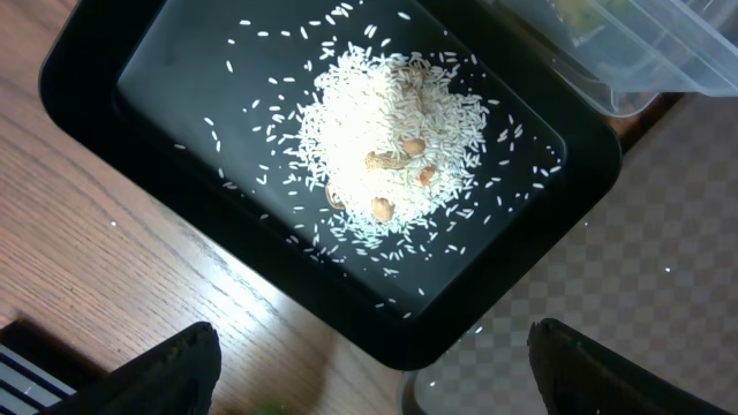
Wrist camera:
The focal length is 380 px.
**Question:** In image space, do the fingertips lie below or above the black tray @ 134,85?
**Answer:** below

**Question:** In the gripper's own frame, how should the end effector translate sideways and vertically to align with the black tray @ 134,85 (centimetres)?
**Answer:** left 14.6 centimetres, up 3.9 centimetres

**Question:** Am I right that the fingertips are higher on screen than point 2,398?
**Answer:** yes

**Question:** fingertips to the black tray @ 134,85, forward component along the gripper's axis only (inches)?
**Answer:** 6.6 inches

